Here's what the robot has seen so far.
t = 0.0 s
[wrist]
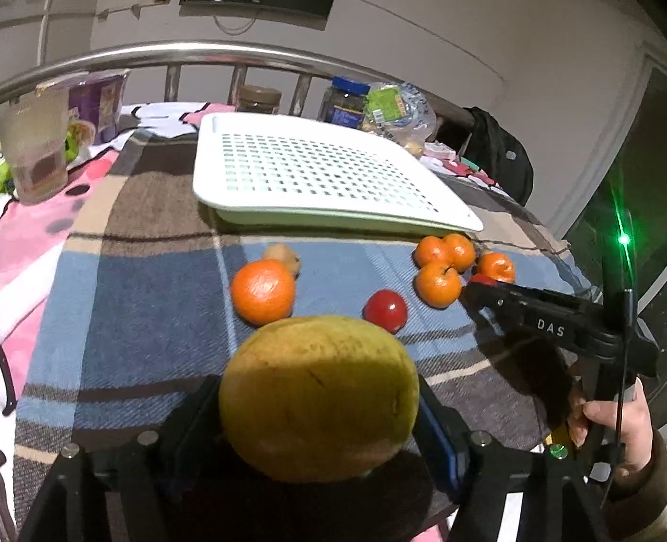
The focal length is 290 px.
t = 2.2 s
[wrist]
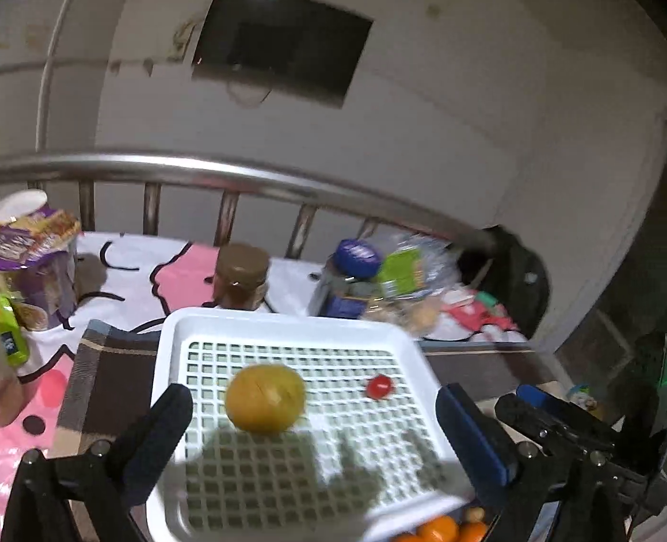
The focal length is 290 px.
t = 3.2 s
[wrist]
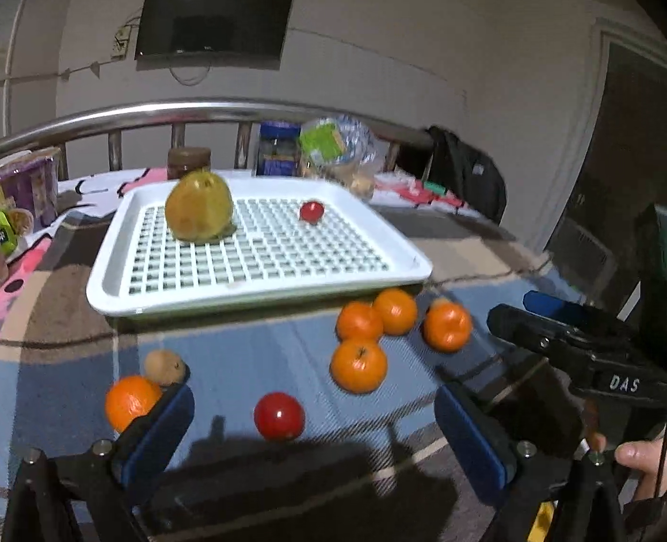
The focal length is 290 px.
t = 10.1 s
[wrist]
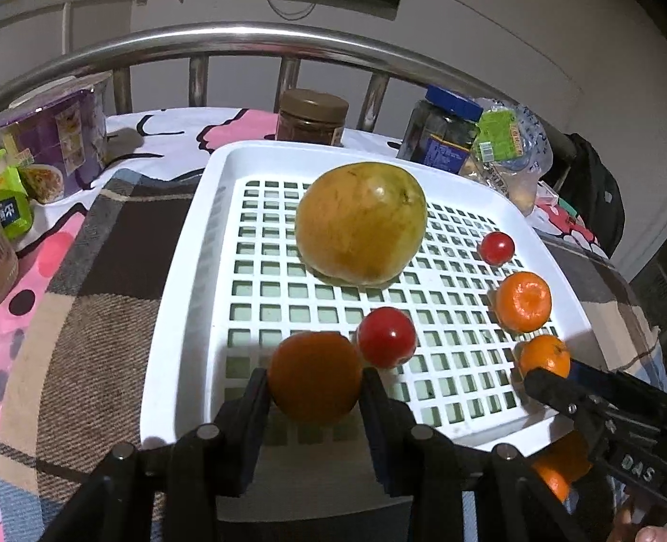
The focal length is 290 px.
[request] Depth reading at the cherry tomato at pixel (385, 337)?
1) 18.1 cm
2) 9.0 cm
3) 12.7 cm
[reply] 3)
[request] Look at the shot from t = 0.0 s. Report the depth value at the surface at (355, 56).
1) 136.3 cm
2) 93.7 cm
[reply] 1)
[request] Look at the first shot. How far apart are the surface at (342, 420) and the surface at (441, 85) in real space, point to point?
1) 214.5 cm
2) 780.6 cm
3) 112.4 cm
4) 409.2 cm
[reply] 1)
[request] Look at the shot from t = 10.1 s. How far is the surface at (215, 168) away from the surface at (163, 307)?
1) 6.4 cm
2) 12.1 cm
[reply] 2)
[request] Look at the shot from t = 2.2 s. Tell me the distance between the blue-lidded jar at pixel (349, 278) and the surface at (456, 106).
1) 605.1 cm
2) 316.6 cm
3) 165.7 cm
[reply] 3)
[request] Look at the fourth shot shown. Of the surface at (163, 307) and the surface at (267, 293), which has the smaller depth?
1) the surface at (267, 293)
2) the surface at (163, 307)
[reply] 2)
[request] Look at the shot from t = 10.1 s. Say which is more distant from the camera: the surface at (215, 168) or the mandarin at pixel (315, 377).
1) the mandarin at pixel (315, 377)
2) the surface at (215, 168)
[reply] 2)
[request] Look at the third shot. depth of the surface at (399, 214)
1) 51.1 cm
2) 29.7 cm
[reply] 1)
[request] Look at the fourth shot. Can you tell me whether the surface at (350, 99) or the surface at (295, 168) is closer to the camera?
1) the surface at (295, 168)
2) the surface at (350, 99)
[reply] 1)
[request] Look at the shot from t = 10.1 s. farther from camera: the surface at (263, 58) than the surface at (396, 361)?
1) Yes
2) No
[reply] 1)
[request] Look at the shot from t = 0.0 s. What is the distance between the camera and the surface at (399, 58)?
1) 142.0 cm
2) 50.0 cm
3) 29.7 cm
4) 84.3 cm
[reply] 1)
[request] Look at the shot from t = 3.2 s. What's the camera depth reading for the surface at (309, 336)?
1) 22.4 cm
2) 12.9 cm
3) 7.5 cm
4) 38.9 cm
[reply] 1)
